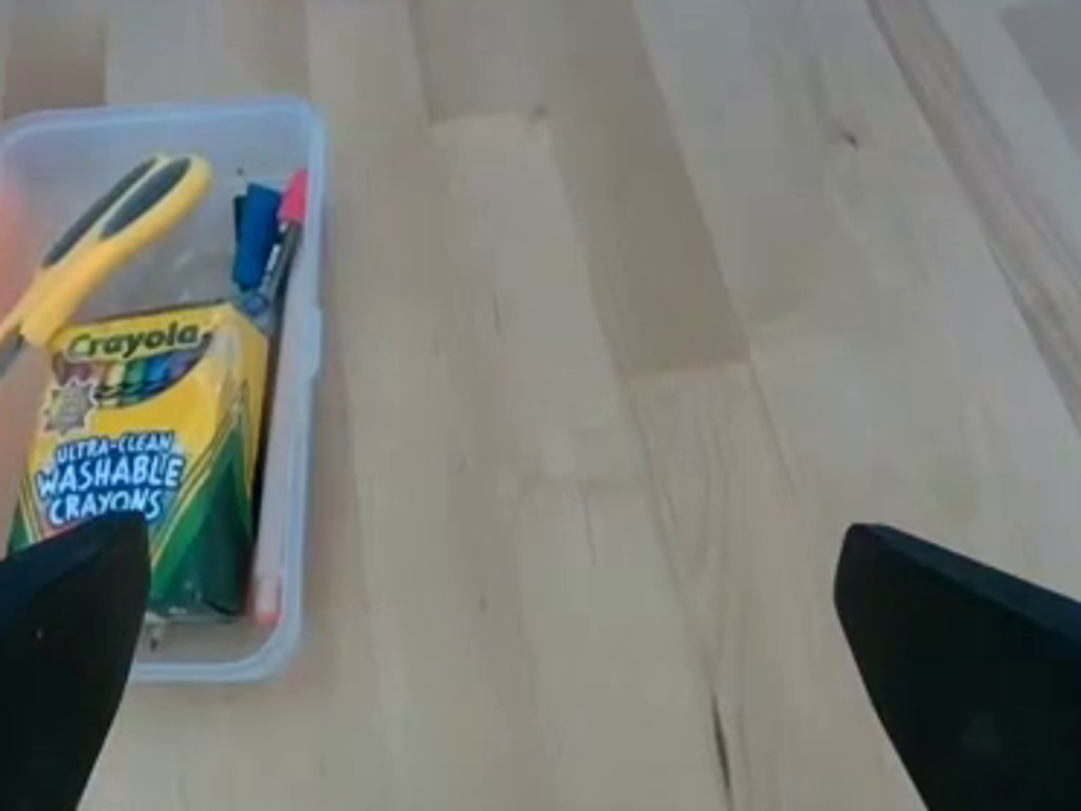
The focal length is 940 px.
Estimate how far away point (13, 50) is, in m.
0.439
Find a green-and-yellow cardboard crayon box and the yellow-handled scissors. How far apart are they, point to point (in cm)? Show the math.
Green-and-yellow cardboard crayon box: pixel (146, 440), depth ≈ 29.2 cm
Yellow-handled scissors: pixel (152, 199), depth ≈ 34.7 cm
Offset in the image plane ≈ 8.8 cm
Depth offset = 34.7 - 29.2 = 5.5 cm
Straight-line distance = sqrt(offset in the image plane^2 + depth offset^2) = sqrt(8.8^2 + 5.5^2) = 10.4 cm
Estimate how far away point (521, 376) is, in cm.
33.3
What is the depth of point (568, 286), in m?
0.347
